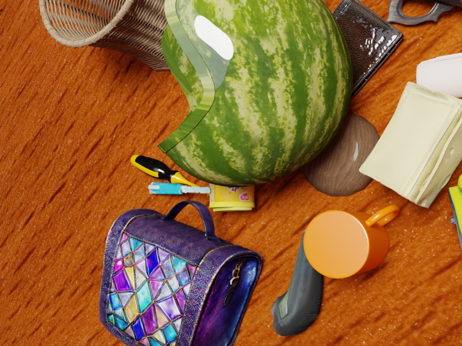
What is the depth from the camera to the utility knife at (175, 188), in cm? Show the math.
Edge pixels: (148, 187), (210, 189)
Physical span across the view ≈ 9.9 cm
Apparent span = sqrt((210 - 148)^2 + (189 - 187)^2) = 62 px
Focal length ≈ 440 px
Depth = focal length * physical span / apparent span = 440 * 9.9 / 62 = 70.3 cm
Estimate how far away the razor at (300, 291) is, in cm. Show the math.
Edge pixels: (303, 234), (281, 335)
Physical span across the view ≈ 14.0 cm
Apparent span = sqrt((303 - 281)^2 + (335 - 234)^2) = 103 px
Depth = focal length * physical span / apparent span = 440 * 14.0 / 103 = 59.8 cm
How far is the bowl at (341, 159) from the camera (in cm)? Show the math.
Edge pixels: (375, 127), (321, 192)
Physical span across the view ≈ 11.3 cm
Apparent span = sqrt((375 - 321)^2 + (192 - 127)^2) = 85 px
Depth = focal length * physical span / apparent span = 440 * 11.3 / 85 = 58.5 cm
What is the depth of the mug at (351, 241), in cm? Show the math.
Edge pixels: (303, 241), (388, 241)
Physical span across the view ≈ 10.4 cm
Apparent span = 388 - 303 = 85 px
Depth = focal length * physical span / apparent span = 440 * 10.4 / 85 = 53.8 cm
